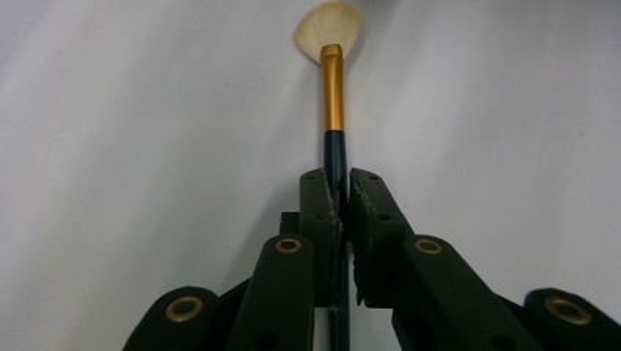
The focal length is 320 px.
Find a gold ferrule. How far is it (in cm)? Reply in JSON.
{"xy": [330, 60], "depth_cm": 10.4}
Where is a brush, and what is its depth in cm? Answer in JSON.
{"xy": [327, 32], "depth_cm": 11.0}
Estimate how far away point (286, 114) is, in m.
0.122
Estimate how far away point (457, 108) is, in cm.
12.5
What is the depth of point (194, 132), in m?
0.119
